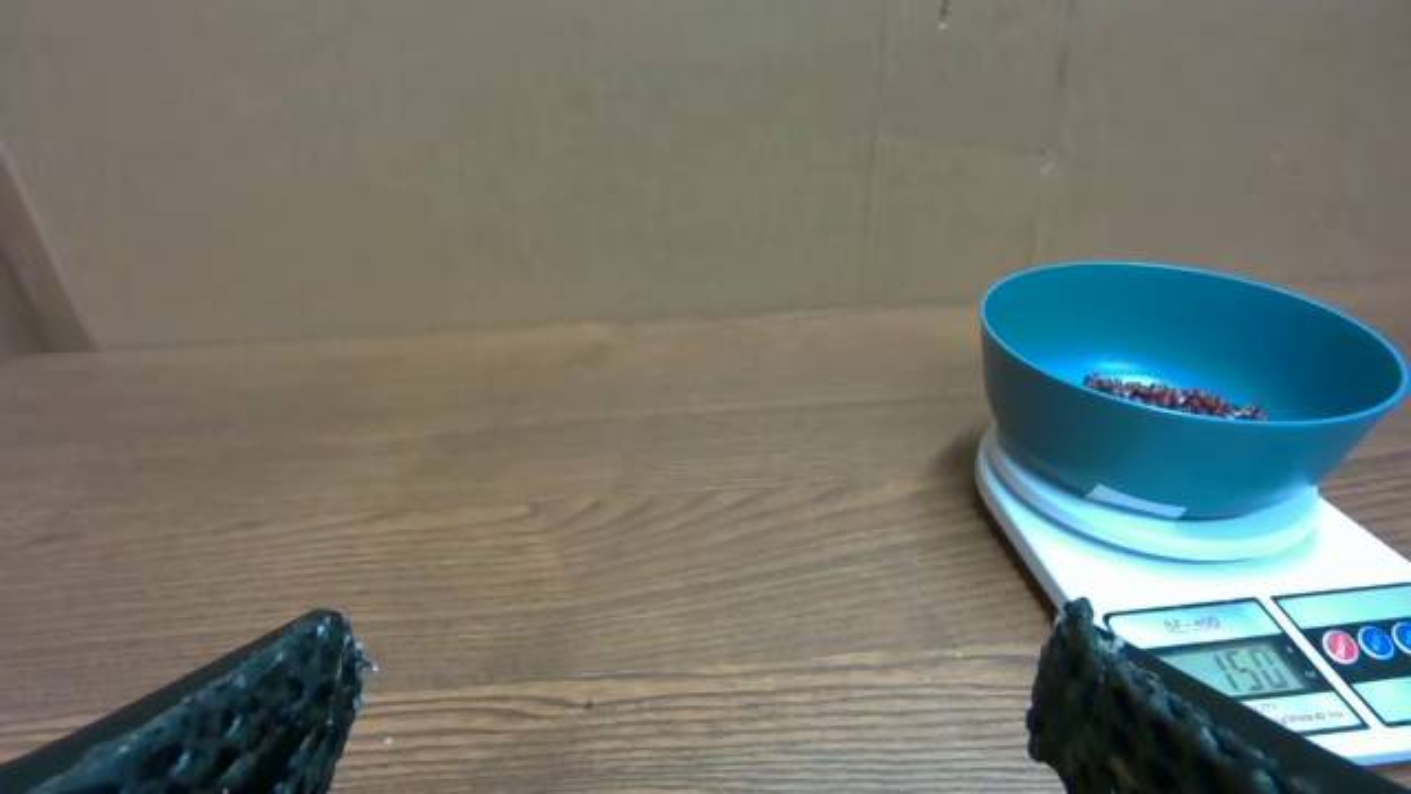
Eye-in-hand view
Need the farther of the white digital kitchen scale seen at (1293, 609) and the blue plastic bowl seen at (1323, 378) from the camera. blue plastic bowl
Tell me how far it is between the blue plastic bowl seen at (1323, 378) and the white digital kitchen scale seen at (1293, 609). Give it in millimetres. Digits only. 119
